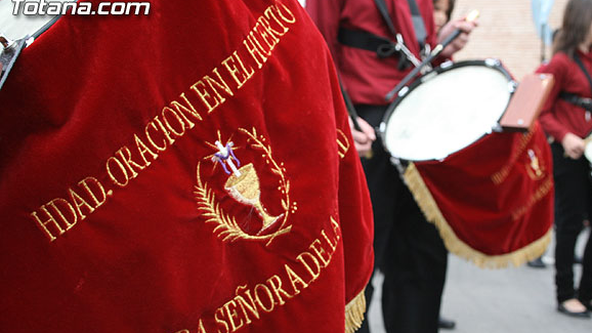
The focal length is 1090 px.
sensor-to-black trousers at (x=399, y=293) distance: 10.9 feet.
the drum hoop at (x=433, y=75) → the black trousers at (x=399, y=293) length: 2.2 feet.
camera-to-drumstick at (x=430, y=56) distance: 10.4 feet.
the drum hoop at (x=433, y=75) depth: 10.3 feet.
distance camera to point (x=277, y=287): 7.1 feet.
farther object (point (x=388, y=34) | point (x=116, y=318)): Point (x=388, y=34).
